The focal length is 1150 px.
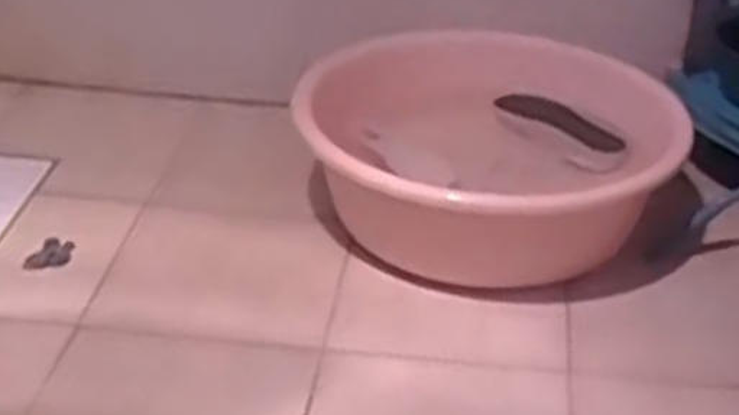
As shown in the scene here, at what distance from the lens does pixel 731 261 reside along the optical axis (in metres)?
1.564

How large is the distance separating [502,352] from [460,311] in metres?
0.087

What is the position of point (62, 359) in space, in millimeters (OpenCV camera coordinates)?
(-357, 179, 1368)

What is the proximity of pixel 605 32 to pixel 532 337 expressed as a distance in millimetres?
708

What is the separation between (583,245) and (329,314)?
0.338 m

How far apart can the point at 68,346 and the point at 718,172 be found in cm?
105.3

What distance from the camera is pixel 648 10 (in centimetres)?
183.3

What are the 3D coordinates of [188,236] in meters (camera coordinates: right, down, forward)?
(-0.241, 0.040, 1.567)

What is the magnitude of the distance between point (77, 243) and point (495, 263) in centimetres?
55.3

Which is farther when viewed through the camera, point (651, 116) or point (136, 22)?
point (136, 22)

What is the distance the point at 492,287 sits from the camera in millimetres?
1533

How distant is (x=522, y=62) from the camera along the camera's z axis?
1802 mm

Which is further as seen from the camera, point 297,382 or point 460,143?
point 460,143

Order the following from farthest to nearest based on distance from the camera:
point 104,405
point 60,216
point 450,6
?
point 450,6
point 60,216
point 104,405

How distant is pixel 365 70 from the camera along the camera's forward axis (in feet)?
5.487

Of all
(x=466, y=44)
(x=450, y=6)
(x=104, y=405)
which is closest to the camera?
(x=104, y=405)

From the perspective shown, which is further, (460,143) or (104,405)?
(460,143)

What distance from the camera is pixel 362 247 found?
157.2 cm

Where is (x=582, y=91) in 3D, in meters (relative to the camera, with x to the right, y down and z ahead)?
(0.331, -0.180, 1.783)

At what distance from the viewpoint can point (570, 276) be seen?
59.12 inches

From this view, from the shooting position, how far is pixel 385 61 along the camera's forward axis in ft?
5.590

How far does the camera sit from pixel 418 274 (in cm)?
155.6

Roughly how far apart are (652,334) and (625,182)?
7.71 inches
